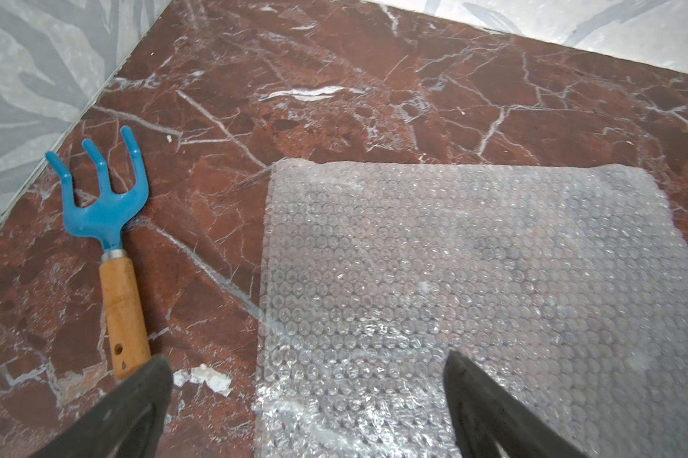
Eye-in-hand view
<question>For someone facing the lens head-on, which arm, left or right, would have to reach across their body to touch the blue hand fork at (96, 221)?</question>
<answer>left</answer>
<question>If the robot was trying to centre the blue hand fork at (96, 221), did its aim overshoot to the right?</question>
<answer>yes</answer>
